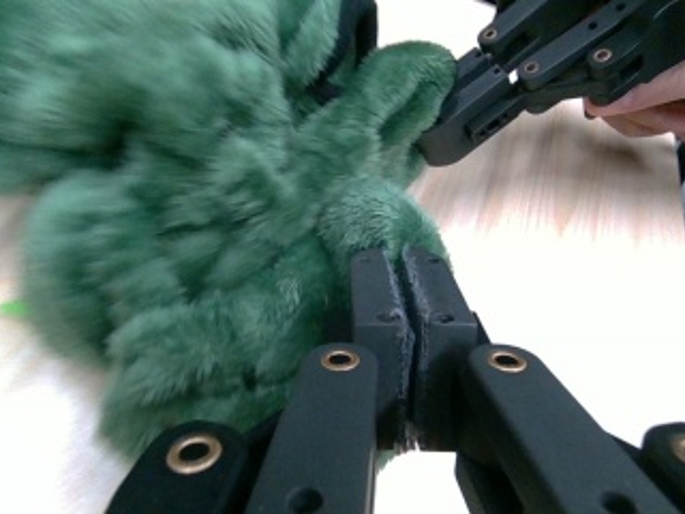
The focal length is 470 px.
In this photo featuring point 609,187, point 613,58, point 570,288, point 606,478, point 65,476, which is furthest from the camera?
point 609,187

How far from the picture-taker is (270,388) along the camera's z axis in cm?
10.5

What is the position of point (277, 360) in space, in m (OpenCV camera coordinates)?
(-0.015, 0.023, 0.105)

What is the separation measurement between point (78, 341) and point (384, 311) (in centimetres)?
7.9

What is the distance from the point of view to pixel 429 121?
16.1cm

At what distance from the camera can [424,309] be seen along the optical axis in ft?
0.274

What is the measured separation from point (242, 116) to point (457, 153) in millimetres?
103

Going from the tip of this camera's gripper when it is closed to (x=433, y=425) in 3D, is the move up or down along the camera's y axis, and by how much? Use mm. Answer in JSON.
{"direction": "down", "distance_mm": 22}

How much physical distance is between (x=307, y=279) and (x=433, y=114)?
0.082m

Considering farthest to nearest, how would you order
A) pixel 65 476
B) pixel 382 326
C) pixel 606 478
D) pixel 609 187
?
1. pixel 609 187
2. pixel 65 476
3. pixel 382 326
4. pixel 606 478

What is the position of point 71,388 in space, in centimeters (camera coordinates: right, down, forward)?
(-8.1, 3.9, 13.9)

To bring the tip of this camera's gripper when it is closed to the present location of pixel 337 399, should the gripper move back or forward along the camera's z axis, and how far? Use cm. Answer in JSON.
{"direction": "back", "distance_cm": 5.1}

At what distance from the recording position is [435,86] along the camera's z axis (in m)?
0.156

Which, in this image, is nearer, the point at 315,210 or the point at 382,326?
the point at 382,326

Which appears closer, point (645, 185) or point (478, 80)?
point (478, 80)

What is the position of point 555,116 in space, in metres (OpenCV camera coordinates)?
(0.127, -0.084, 0.273)

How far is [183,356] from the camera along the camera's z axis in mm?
100

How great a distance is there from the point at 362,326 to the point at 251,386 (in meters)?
0.040

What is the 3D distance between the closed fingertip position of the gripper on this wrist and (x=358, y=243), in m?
0.014

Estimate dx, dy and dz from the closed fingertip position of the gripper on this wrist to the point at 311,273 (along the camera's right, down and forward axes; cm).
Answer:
(-2.0, -0.4, 0.3)

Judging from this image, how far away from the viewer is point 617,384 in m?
0.176

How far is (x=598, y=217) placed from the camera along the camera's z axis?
229 mm

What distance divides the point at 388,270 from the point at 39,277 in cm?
7.4

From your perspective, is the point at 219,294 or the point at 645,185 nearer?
the point at 219,294

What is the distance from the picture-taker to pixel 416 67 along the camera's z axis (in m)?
0.145

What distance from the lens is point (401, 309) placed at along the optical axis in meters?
0.085

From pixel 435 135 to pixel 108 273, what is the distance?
0.409 ft
